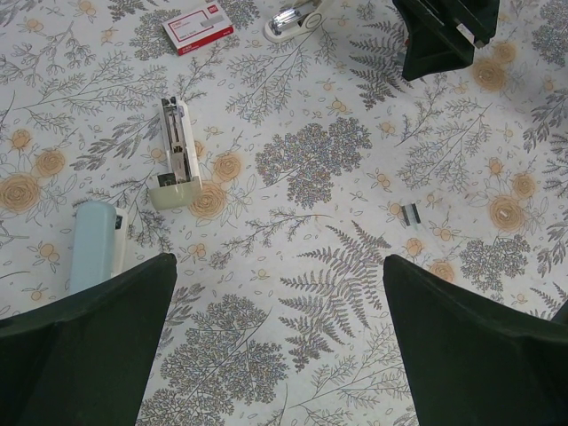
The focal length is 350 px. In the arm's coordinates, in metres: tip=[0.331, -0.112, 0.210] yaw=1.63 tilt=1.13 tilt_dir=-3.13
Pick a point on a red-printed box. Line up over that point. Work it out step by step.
Red-printed box: at (196, 28)
Where the gripper would land: (261, 286)
Error right in the picture ≈ -0.075 m
Error up in the picture ≈ 0.275 m
Picture right, in the arm's axes = (cos(yaw), sin(yaw)) = (cos(1.63), sin(1.63)) = (-0.059, 0.998)
Picture up, in the arm's axes = (-sin(yaw), cos(yaw)) = (-0.998, -0.059)
Move = error right × picture right + error up × picture up = -0.075 × (-0.059, 0.998) + 0.275 × (-0.998, -0.059) = (-0.270, -0.091) m
New position = tip + move = (0.331, -0.112) + (-0.270, -0.091) = (0.061, -0.203) m
Distance to move = √((-0.270)² + (-0.091)²) = 0.285 m
Already lined up (within 0.02 m)? 0.285 ≥ 0.02, so no
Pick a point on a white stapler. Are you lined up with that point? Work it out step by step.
White stapler: at (176, 188)
Where the gripper would land: (261, 286)
Error right in the picture ≈ -0.069 m
Error up in the picture ≈ 0.069 m
Picture right, in the arm's axes = (cos(yaw), sin(yaw)) = (cos(1.63), sin(1.63)) = (-0.059, 0.998)
Picture up, in the arm's axes = (-sin(yaw), cos(yaw)) = (-0.998, -0.059)
Move = error right × picture right + error up × picture up = -0.069 × (-0.059, 0.998) + 0.069 × (-0.998, -0.059) = (-0.065, -0.073) m
New position = tip + move = (0.331, -0.112) + (-0.065, -0.073) = (0.266, -0.185) m
Distance to move = √((-0.065)² + (-0.073)²) = 0.098 m
Lined up (within 0.02 m)? 0.098 ≥ 0.02, so no
